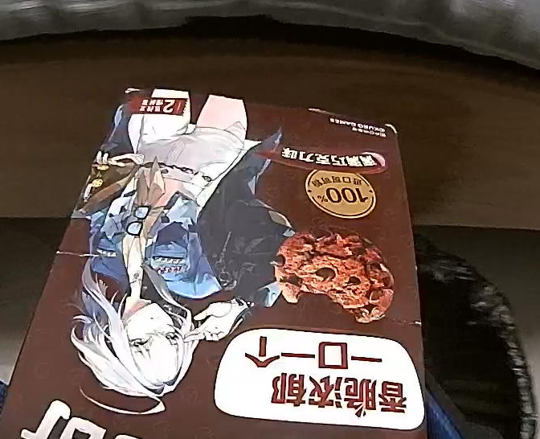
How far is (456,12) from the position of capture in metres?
0.170

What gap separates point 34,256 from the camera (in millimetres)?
590

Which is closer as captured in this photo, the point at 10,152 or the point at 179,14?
the point at 179,14

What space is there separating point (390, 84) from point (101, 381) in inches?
7.67

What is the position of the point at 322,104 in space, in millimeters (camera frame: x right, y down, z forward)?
(27, -58, 246)

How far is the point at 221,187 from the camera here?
0.421 ft

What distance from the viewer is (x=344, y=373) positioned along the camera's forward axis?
9.9cm

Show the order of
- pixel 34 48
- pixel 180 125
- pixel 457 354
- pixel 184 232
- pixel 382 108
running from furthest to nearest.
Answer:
pixel 457 354 > pixel 382 108 > pixel 34 48 > pixel 180 125 > pixel 184 232

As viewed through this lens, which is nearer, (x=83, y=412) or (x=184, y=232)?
(x=83, y=412)

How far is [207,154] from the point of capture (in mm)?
136

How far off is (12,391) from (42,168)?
8.95 inches

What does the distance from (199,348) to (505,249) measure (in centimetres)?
68.8

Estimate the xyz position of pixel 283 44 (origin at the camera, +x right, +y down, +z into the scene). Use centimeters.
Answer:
(0.7, -7.8, 21.2)

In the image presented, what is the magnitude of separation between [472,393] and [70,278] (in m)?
0.377

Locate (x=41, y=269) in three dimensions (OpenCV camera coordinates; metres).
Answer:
(-0.292, 0.063, 0.584)

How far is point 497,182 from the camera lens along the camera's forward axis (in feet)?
1.061

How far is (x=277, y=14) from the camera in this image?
0.169 metres

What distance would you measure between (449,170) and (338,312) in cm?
23.1

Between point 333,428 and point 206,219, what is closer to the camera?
point 333,428

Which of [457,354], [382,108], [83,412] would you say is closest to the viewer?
[83,412]

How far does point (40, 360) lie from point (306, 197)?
77mm

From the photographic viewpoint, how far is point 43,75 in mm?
209

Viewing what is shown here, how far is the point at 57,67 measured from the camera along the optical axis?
0.670ft
